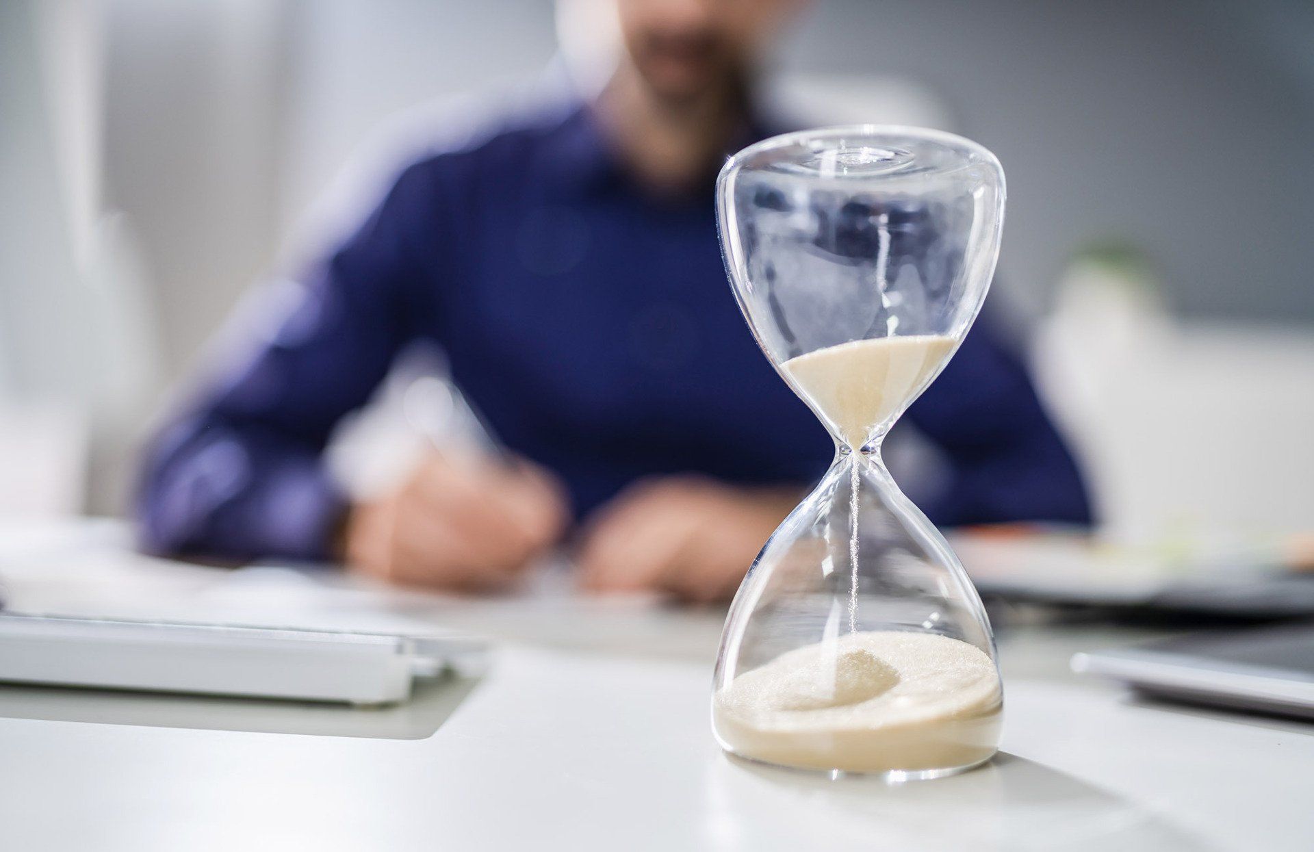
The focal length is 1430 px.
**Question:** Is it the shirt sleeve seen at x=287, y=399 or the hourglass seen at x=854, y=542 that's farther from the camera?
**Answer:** Probably the shirt sleeve.

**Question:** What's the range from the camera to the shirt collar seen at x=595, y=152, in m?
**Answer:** The shirt collar seen at x=595, y=152 sits about 1.036 m away.

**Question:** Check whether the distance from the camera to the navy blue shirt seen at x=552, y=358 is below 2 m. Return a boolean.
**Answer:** True

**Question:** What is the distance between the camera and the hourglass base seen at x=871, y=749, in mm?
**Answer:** The hourglass base seen at x=871, y=749 sits about 390 mm away.

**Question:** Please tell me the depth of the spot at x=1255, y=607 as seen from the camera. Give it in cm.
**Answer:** I'd estimate 57.2 cm.

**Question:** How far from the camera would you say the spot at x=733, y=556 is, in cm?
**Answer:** Around 67.4 cm.

